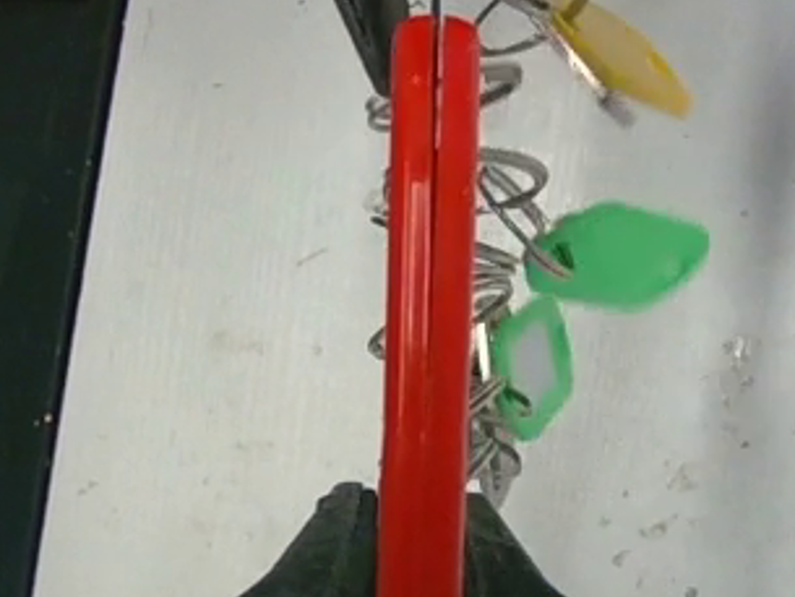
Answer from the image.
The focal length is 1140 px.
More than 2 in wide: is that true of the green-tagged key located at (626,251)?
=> no
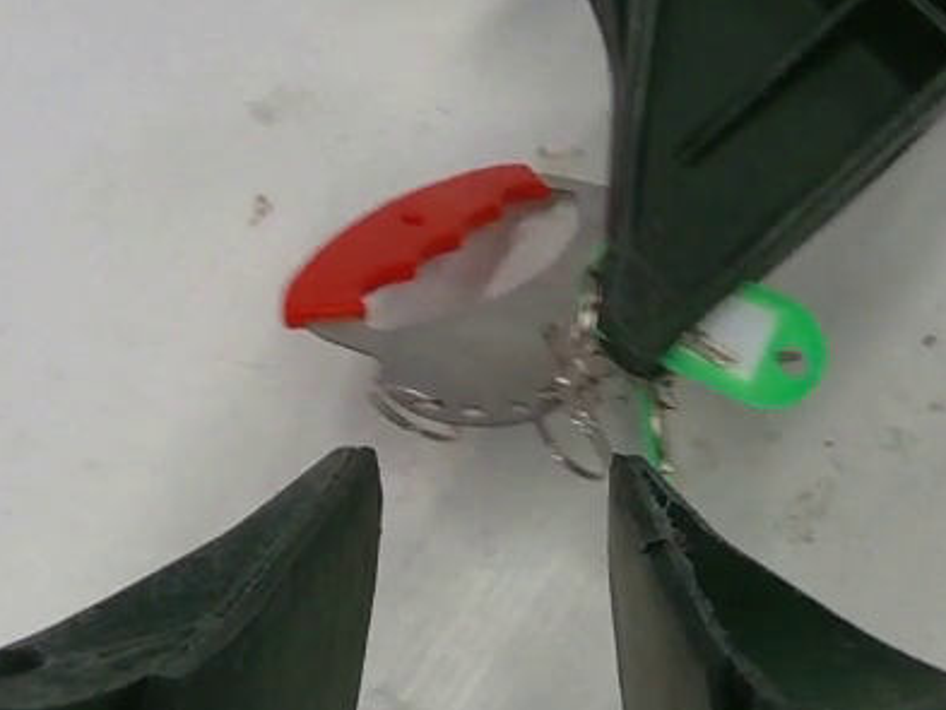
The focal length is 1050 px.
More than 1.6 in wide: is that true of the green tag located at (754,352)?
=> no
